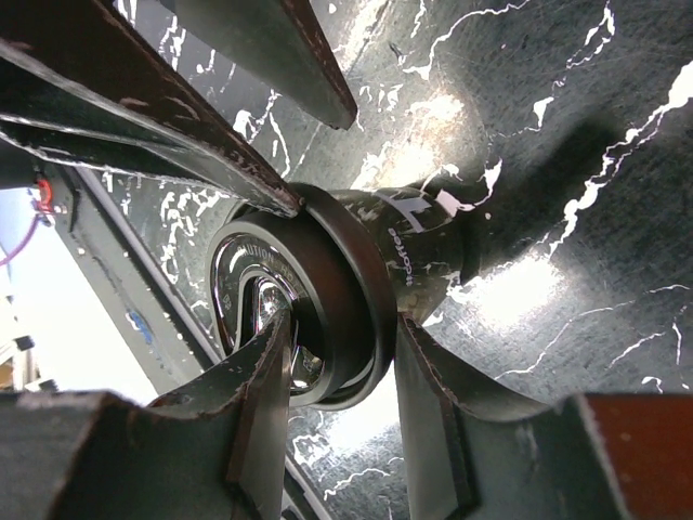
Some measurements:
The photo places point (x=166, y=74) at a depth of 3.4 in.
The camera is separated from point (x=46, y=170) by 20.4 in.
Point (x=180, y=118) is at a depth of 3.6 in.
The nearer to the camera, of point (x=1, y=363) and point (x=526, y=288), is point (x=526, y=288).
The distance between the camera and point (x=196, y=54) comes out to 11.8 in.
Point (x=325, y=356) lies at roughly 5.3 in from the camera.
